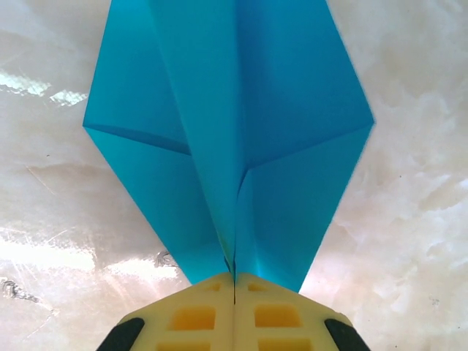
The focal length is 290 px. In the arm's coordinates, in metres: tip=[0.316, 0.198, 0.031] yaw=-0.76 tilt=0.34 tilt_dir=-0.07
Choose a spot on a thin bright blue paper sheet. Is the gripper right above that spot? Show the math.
Thin bright blue paper sheet: pixel (228, 116)
Where the gripper would land: (220, 252)
Offset right in the image ≈ 0.003 m
Offset up in the image ≈ 0.053 m
Image right, in the arm's axes = (cos(yaw), sin(yaw)) = (cos(-0.76), sin(-0.76)) = (0.725, -0.689)
Image up, in the arm's axes = (-sin(yaw), cos(yaw)) = (0.689, 0.725)
Move = offset right × image right + offset up × image up = 0.003 × (0.725, -0.689) + 0.053 × (0.689, 0.725) = (0.039, 0.036) m
New position = tip + move = (0.316, 0.198) + (0.039, 0.036) = (0.355, 0.234) m
Length of the move = √(0.039² + 0.036²) = 0.053 m
Lined up (within 0.02 m)? 0.053 ≥ 0.02, so no
